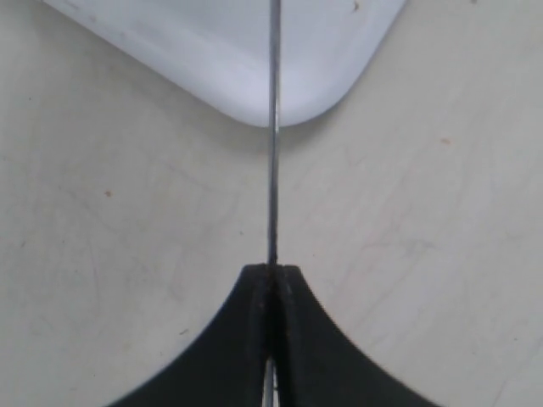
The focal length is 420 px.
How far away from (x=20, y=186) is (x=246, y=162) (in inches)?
4.13

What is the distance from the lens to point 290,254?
0.154m

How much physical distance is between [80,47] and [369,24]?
0.353ft

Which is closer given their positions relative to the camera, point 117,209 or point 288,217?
point 288,217

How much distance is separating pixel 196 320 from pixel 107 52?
0.110 meters

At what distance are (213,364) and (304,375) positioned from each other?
0.015 metres

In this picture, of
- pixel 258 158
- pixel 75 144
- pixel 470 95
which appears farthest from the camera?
pixel 75 144

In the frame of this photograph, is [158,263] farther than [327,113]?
Yes

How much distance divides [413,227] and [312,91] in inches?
2.21

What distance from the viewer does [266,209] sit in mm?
153

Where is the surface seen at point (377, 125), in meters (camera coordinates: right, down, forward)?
(0.035, -0.019, 0.136)

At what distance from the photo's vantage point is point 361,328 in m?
0.152

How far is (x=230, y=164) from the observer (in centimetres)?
15.3

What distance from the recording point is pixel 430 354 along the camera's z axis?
0.147m

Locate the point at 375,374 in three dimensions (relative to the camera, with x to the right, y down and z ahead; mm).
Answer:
(17, 31, 68)

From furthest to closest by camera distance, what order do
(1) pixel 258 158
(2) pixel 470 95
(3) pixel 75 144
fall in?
(3) pixel 75 144 > (1) pixel 258 158 > (2) pixel 470 95

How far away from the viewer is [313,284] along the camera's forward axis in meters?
0.154

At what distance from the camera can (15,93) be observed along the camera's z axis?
17.3cm

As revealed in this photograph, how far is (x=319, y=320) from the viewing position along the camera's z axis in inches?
3.37

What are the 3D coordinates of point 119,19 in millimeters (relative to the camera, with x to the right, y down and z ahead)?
(-52, -57, 145)

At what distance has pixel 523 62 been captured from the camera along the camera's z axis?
0.121 metres
